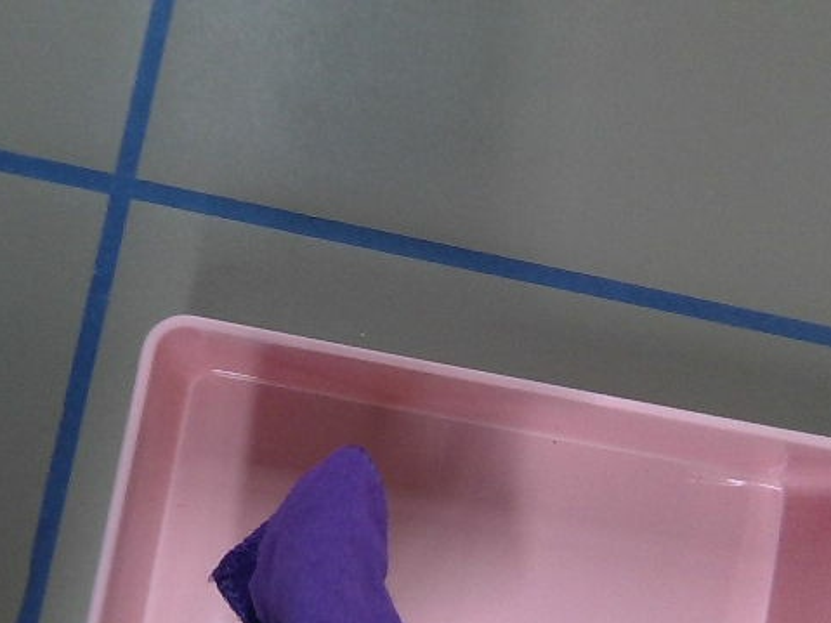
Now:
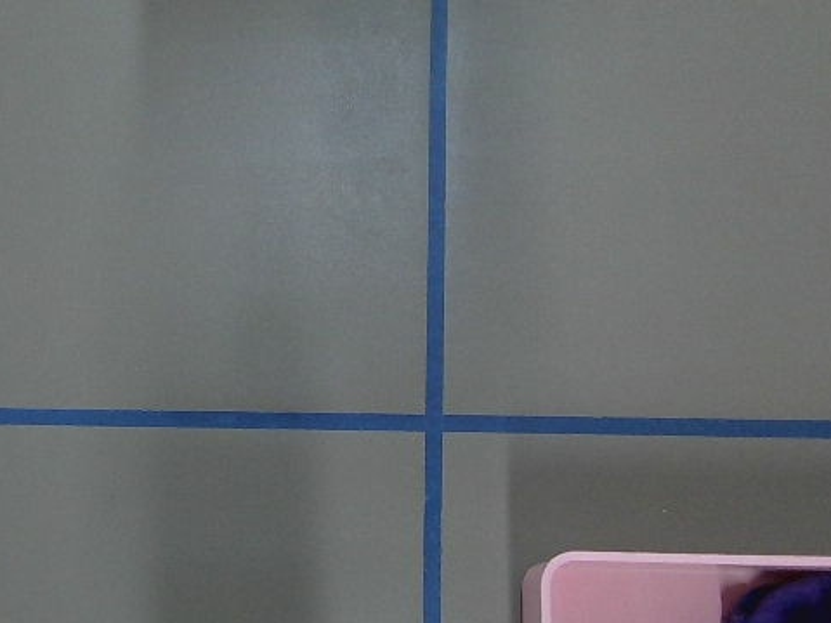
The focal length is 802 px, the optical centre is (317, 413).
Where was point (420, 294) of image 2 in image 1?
[134, 27]
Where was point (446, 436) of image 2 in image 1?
[133, 202]
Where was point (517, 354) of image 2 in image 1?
[235, 125]
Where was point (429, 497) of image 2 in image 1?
[97, 270]
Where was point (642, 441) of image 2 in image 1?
[355, 253]
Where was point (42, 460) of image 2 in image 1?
out of view
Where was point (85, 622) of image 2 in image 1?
out of view
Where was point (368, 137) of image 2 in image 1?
out of view
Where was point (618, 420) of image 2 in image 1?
[333, 224]
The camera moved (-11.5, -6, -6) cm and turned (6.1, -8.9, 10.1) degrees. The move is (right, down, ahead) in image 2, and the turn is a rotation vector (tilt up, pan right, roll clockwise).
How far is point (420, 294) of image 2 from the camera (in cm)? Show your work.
Match in image 1: (134, 27)
Lens distortion: small
With the camera's turn undone = (134, 27) rotated by (-6.1, 8.9, -10.1) degrees = (213, 160)
Disparity in x = 213 - 420 = -207 px
Pixels from centre = 213 - 317 = -104 px
Depth = (focal length · move right - pixels from centre · move ahead) / disparity = (802 · (-11.5) - (-104) · (-6)) / (-207) = (-9223 - 624) / (-207) = -9847 / (-207) = 47.6 cm
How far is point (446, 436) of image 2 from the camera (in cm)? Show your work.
Match in image 1: (133, 202)
Lens distortion: small
With the camera's turn undone = (133, 202) rotated by (-6.1, 8.9, -10.1) degrees = (237, 318)
Disparity in x = 237 - 446 = -209 px
Pixels from centre = 237 - 317 = -80 px
Depth = (focal length · move right - pixels from centre · move ahead) / disparity = (802 · (-11.5) - (-80) · (-6)) / (-209) = (-9223 - 480) / (-209) = -9703 / (-209) = 46.4 cm
